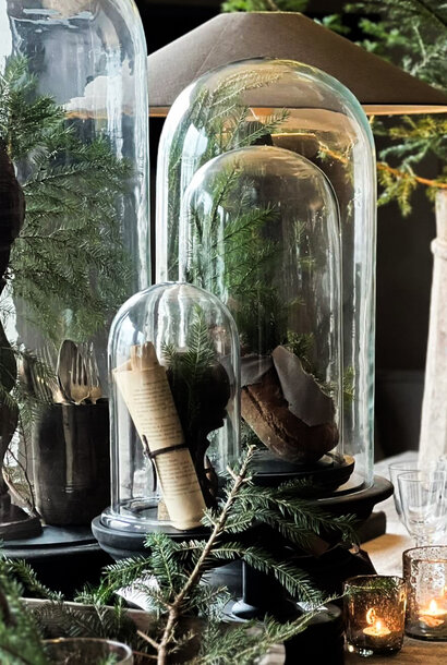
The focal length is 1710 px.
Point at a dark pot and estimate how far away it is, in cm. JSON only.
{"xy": [72, 462], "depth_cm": 176.5}
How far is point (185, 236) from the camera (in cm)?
181.1
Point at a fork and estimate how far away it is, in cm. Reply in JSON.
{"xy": [92, 372], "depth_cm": 178.7}
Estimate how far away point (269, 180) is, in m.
1.760
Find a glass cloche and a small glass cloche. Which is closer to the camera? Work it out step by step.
Glass cloche: pixel (333, 150), depth: about 187.9 cm
Small glass cloche: pixel (171, 407), depth: about 154.5 cm
Depths: 154.5 < 187.9
Closer to the camera: small glass cloche
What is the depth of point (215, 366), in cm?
158.8
